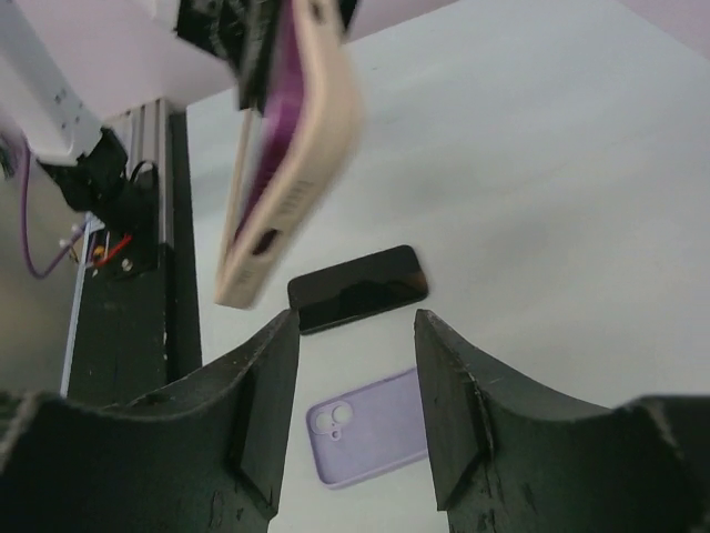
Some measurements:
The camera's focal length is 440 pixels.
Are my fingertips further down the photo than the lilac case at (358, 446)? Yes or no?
no

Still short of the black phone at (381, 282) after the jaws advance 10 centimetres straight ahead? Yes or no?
yes

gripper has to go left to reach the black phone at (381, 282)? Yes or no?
no

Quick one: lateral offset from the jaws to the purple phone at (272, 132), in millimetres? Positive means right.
-17

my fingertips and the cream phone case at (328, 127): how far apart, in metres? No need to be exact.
0.08

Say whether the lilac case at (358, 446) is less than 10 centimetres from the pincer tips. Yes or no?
no

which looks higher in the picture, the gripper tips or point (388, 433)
the gripper tips

